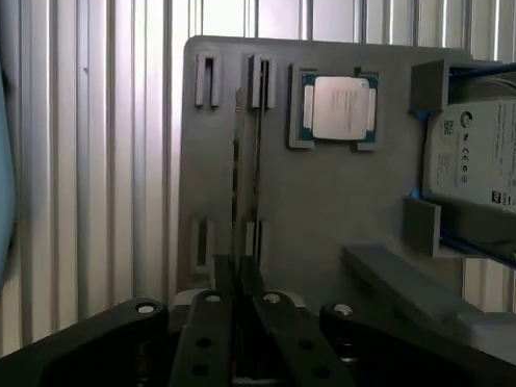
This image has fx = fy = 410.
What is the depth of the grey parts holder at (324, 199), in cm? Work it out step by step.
True span ≈ 18.9 cm
Opposite edges: (316, 307), (328, 43)
Apparent span = sqrt((328 - 316)^2 + (307 - 43)^2) = 264 px
Depth = focal length * true span / apparent span = 410 * 18.9 / 264 = 29.4 cm
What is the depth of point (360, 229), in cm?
29.3
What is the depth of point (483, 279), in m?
0.306
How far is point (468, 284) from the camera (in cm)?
30.5
